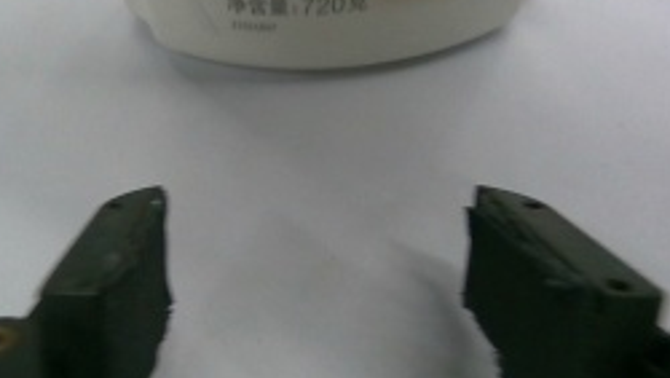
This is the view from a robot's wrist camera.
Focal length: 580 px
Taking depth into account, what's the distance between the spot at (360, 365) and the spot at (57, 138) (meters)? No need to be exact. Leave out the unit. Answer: 0.09
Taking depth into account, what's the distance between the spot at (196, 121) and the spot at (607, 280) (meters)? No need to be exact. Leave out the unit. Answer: 0.09
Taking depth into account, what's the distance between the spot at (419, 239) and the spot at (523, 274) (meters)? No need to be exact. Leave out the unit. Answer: 0.04
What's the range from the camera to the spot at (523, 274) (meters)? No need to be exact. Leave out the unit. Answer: 0.08
